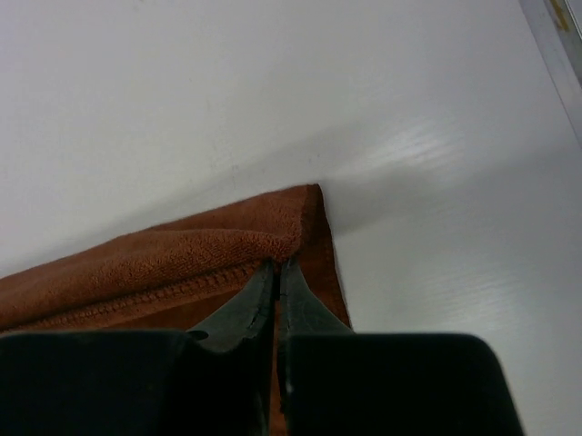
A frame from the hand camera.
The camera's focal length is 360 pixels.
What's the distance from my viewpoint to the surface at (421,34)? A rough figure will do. It's about 0.21 m away.
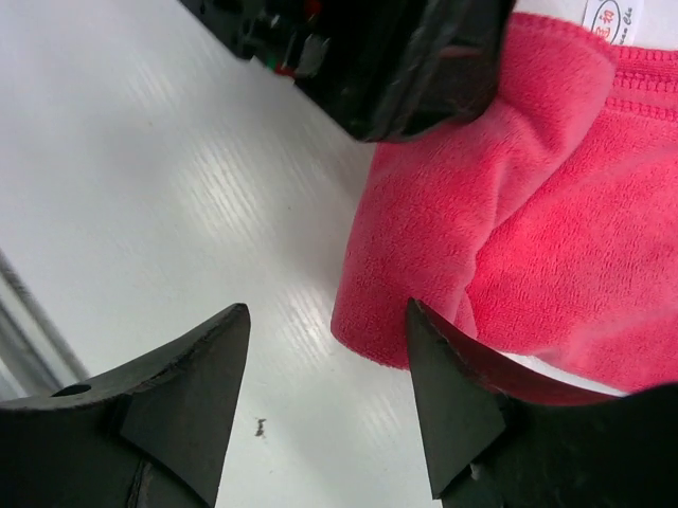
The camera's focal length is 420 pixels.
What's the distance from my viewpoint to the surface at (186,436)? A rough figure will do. It's about 0.09 m away.
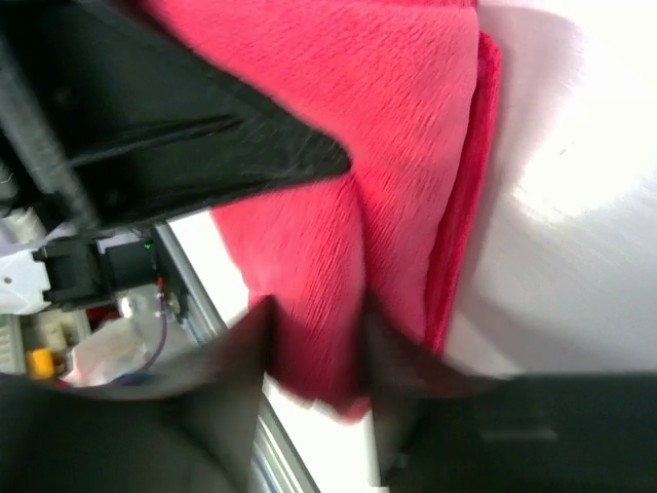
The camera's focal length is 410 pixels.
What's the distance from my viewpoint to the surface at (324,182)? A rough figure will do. It's about 0.12 m away.
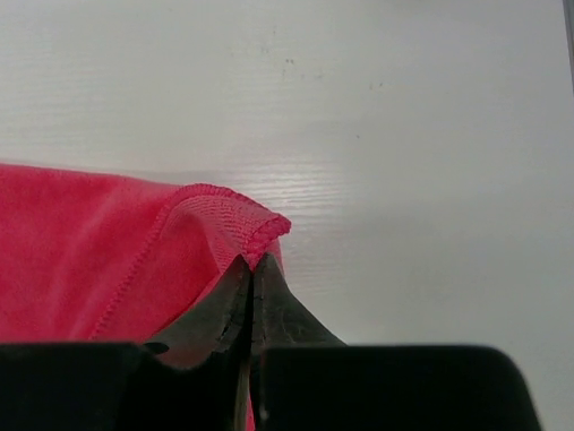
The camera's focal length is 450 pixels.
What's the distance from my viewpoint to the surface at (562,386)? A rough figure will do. It's about 0.30 m away.
